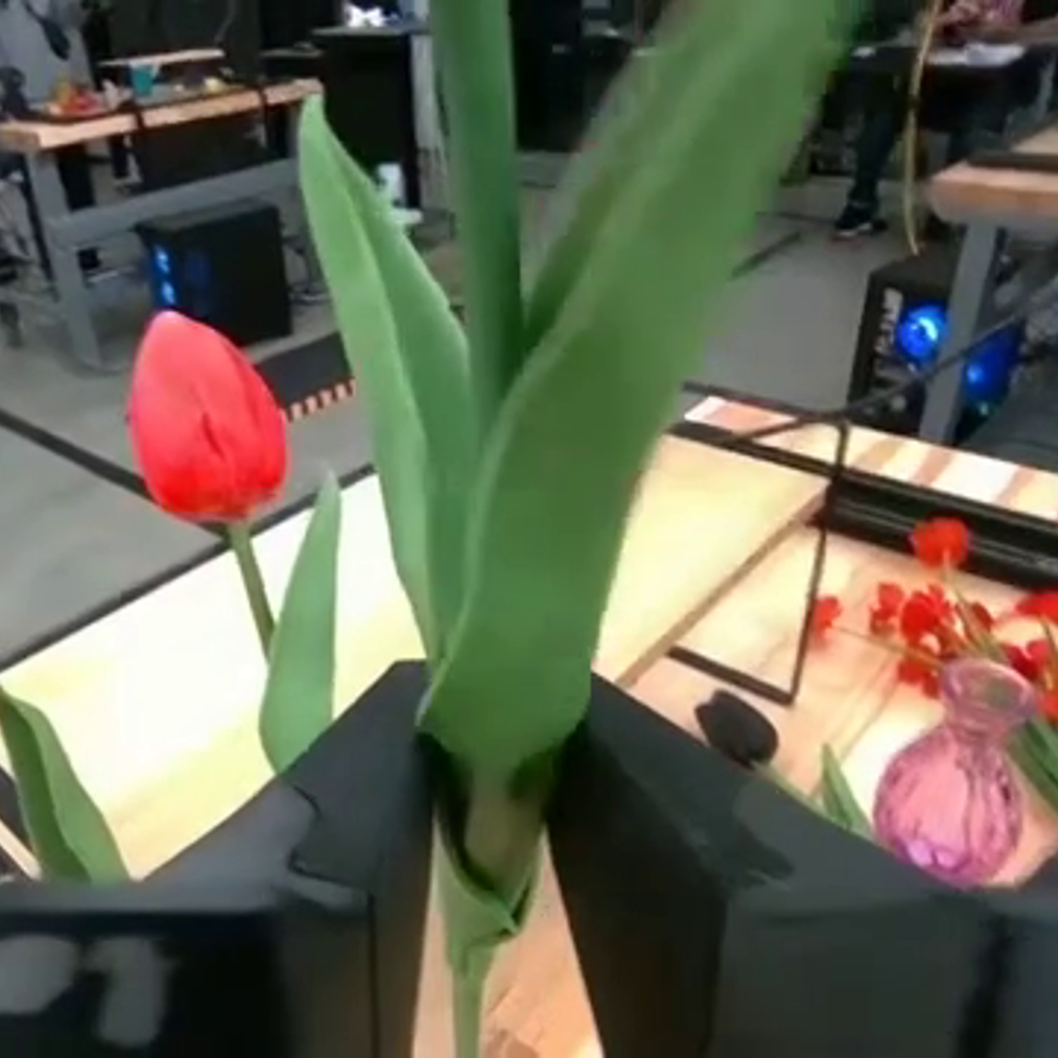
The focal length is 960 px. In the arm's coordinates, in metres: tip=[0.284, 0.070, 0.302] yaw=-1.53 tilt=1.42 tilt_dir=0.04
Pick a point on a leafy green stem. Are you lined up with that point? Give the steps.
Leafy green stem: at (492, 739)
Spot straight below the gripper: below the picture
Gap right in the picture: about -0.002 m
Gap up in the picture: about -0.016 m, ignoring height (the point only appears above the landing spot because of the viewpoint)
Picture right, in the arm's axes = (cos(yaw), sin(yaw)) = (cos(-1.53), sin(-1.53)) = (0.041, -0.999)
Picture up, in the arm's axes = (-sin(yaw), cos(yaw)) = (0.999, 0.041)
Move = gap right * picture right + gap up * picture up = -0.002 * (0.041, -0.999) + (-0.016) * (0.999, 0.041) = (-0.016, 0.001) m
Target = tip + move = (0.284, 0.070) + (-0.016, 0.001) = (0.268, 0.071) m
Distance to move = sqrt((-0.016)^2 + 0.001^2) = 0.016 m
Lined up (within 0.02 m)? 0.016 < 0.02, so yes
